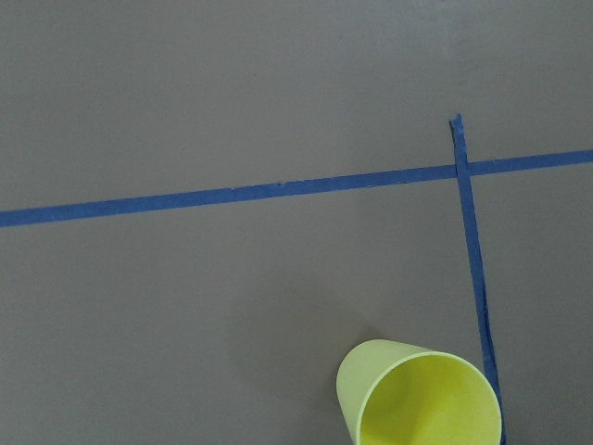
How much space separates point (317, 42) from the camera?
302 mm

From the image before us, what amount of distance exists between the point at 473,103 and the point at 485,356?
183 mm

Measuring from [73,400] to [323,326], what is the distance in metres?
0.163

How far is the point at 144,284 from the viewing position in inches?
10.85

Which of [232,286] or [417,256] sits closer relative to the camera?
[232,286]

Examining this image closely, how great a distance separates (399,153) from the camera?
0.306 meters

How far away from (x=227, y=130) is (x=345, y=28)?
0.112 metres

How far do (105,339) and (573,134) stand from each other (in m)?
0.364

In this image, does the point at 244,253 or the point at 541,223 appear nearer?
the point at 244,253

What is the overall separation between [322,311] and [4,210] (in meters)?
0.211

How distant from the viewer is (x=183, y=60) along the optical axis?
0.943 ft

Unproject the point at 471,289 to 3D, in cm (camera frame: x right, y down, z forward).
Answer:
(12.5, 4.6, 30.9)

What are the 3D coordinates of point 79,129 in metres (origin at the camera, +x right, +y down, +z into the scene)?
(-0.139, -0.061, 0.275)

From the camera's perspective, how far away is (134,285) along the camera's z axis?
0.275 metres

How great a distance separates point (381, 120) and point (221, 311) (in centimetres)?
17.2

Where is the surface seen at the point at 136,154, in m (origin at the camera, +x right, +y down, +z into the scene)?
(-0.104, -0.046, 0.279)

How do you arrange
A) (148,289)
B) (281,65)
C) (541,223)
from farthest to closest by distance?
(541,223)
(281,65)
(148,289)

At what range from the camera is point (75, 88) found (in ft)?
0.905

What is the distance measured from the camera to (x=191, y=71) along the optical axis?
288 millimetres

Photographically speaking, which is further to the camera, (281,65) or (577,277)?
(577,277)

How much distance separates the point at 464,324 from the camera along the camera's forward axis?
0.306 meters

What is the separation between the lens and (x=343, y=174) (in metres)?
0.300

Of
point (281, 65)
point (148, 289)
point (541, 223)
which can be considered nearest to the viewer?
point (148, 289)
